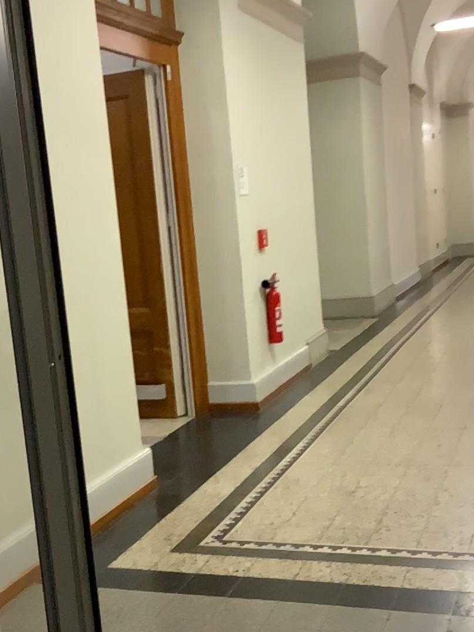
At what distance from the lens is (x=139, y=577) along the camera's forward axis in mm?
3709

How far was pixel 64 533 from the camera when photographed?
2.21 m

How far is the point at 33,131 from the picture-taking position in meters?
2.10

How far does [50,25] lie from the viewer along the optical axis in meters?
4.27

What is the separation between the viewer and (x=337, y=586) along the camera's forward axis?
11.4ft

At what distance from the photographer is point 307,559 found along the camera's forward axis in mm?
3756

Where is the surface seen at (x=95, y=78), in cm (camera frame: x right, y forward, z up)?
(-68, 455, 114)

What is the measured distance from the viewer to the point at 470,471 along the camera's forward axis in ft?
15.4

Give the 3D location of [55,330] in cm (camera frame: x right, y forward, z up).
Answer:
(-42, 217, -3)

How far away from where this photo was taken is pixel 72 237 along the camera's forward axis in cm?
430

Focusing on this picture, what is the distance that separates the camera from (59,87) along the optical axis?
4280 mm
